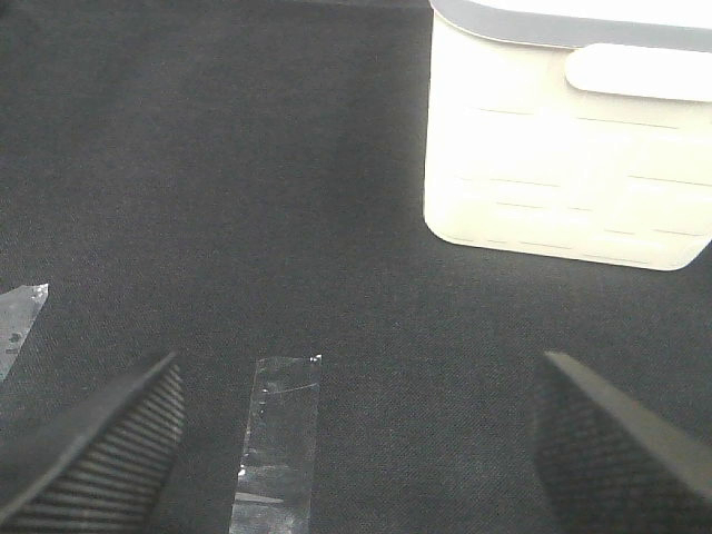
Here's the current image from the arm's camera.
<question>What distance is point (145, 513) from the camera at?</question>
<answer>approx. 0.102 meters</answer>
<question>Let me check the distance from point (386, 429) to point (384, 267).</question>
<answer>approx. 0.128 meters</answer>
<question>Are the camera and point (599, 315) separated by more than 0.9 meters? (Y/N)</question>
<answer>N</answer>
<question>How far from point (639, 323) is point (599, 315)?</question>
<answer>approx. 0.028 meters</answer>
